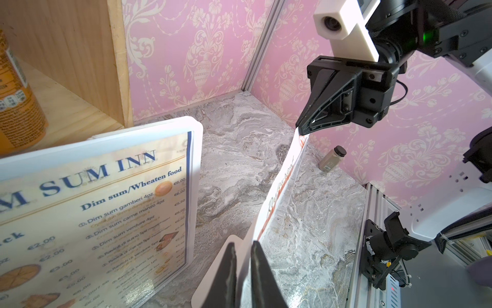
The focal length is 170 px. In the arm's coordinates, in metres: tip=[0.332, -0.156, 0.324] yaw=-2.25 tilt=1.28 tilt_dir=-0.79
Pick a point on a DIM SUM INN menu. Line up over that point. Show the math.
DIM SUM INN menu: at (98, 200)
Going straight down, the gripper lands: below the picture
Gap right in the picture ≈ -0.104 m
Gap up in the picture ≈ 0.041 m
Picture right, in the arm's axes = (cos(yaw), sin(yaw)) = (cos(-2.25), sin(-2.25)) = (-0.628, -0.778)
Picture up, in the arm's axes = (-sin(yaw), cos(yaw)) = (0.778, -0.628)
Move = gap right · picture right + gap up · picture up = -0.104 · (-0.628, -0.778) + 0.041 · (0.778, -0.628) = (0.097, 0.055) m
Target = tip + move = (0.332, -0.156) + (0.097, 0.055) = (0.429, -0.101) m
Distance to move = √(0.097² + 0.055²) = 0.112 m
Lined up already (within 0.02 m)? 0.112 ≥ 0.02, so no
